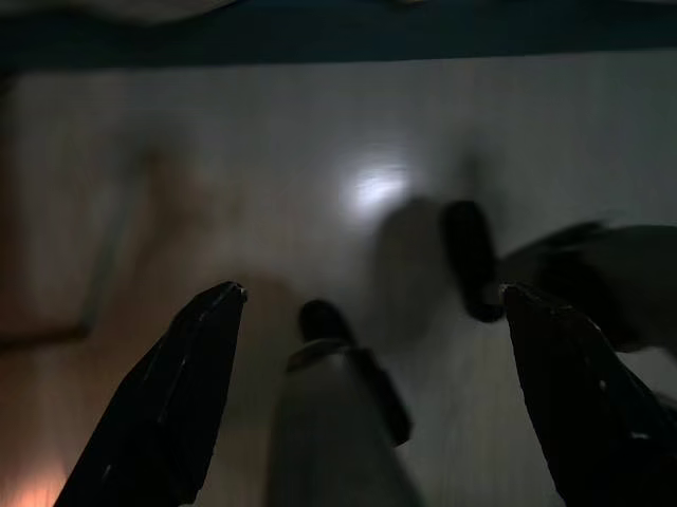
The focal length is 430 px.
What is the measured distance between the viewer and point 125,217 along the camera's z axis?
1.997ft

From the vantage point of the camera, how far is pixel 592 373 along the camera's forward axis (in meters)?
0.073

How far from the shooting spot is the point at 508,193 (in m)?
0.648

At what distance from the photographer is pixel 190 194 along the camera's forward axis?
614 mm

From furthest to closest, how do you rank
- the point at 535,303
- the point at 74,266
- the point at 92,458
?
the point at 74,266 → the point at 535,303 → the point at 92,458

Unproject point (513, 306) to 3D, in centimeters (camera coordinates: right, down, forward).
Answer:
(4.2, 1.3, 10.7)

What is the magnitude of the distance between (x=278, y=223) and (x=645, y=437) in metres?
0.585

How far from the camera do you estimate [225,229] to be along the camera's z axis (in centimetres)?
62.3

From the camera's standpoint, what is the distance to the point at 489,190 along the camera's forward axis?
64.5cm

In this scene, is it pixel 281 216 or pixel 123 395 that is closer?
pixel 123 395

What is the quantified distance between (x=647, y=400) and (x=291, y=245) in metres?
0.578

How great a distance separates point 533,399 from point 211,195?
0.581 metres

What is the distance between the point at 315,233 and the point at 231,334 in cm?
53.8

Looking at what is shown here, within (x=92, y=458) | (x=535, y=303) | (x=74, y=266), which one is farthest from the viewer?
(x=74, y=266)

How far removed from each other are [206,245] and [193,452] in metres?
0.574

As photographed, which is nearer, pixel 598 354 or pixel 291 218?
pixel 598 354

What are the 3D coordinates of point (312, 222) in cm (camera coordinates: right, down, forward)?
(-4.4, -4.5, 63.1)

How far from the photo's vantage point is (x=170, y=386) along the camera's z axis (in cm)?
7.1

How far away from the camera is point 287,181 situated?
62.1cm

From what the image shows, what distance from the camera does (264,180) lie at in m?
0.619

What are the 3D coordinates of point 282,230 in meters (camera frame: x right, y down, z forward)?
(-0.086, -0.032, 0.629)
